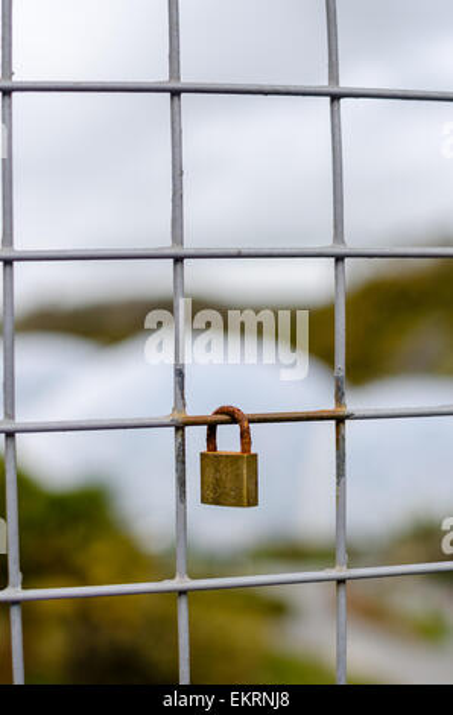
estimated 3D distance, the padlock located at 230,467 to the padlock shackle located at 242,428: 0.7 in
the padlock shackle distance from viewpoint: 20.1 in
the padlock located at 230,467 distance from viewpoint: 19.7 in
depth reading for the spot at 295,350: 22.0 in
